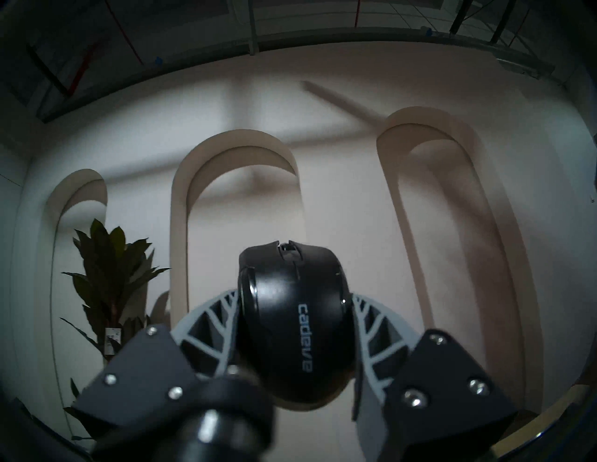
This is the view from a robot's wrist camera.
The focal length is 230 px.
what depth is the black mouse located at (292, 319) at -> ~9.1 cm
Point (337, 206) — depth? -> ~128.0 cm
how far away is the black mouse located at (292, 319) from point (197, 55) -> ~232.2 cm
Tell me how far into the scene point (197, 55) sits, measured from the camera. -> ~167.1 cm
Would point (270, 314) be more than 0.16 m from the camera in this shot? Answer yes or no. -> No
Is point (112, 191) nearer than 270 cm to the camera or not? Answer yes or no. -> Yes
